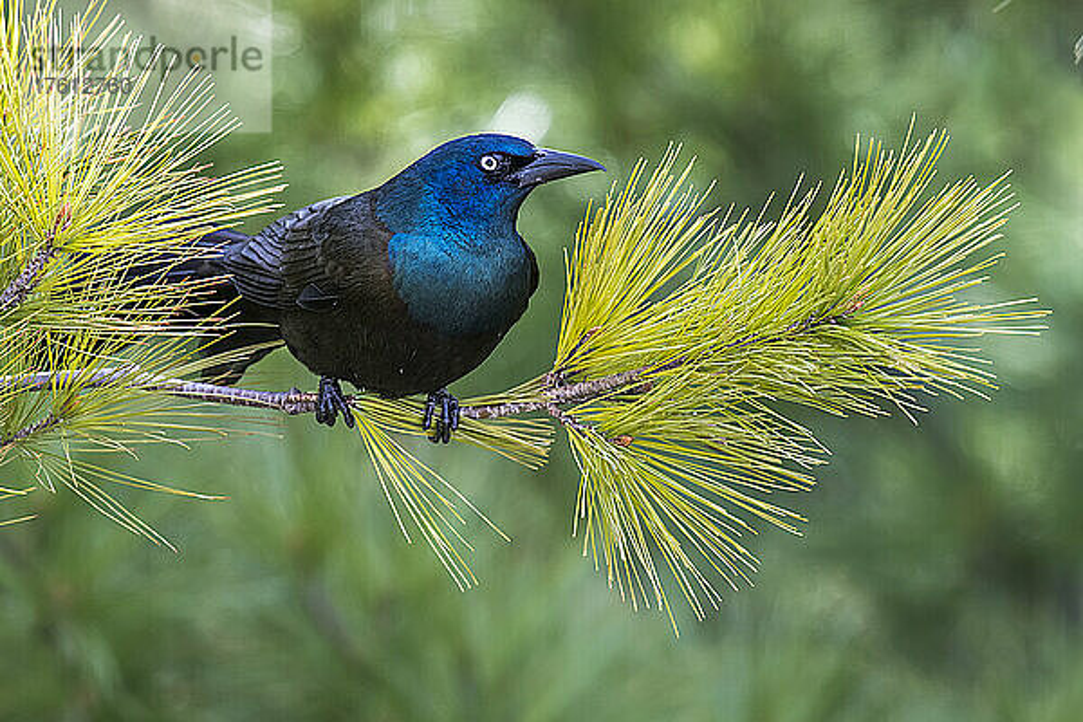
Q1. Which is more close to camera, the spot at (x=17, y=98) or the bird near (x=392, y=275)? Use a full sentence.
A1. In this photo, of the spot at (x=17, y=98) and the bird near (x=392, y=275), the one closer to the camera is the spot at (x=17, y=98).

Q2. Range to the spot at (x=240, y=333)? In inches, please. Use a full sentence.
A2. The distance between the lens and the spot at (x=240, y=333) is 37.7 inches.

Q3. Is the gap between the camera and the spot at (x=237, y=260) smaller than 60 inches? Answer yes or no.
A3. Yes

Q4. How far is the spot at (x=905, y=291) from where the picture was taken? In inches, please. Use a full sentence.
A4. The photo places the spot at (x=905, y=291) at a depth of 29.4 inches.

Q5. distance between the spot at (x=237, y=260) and the bird near (x=392, y=275)? In inches, please. Use a full sentence.
A5. The straight-line distance between the spot at (x=237, y=260) and the bird near (x=392, y=275) is 3.3 inches.

Q6. What's the straight distance from the spot at (x=905, y=291) over to the spot at (x=17, y=98)? In inches, please. Use a full sentence.
A6. The vector from the spot at (x=905, y=291) to the spot at (x=17, y=98) has a length of 13.5 inches.

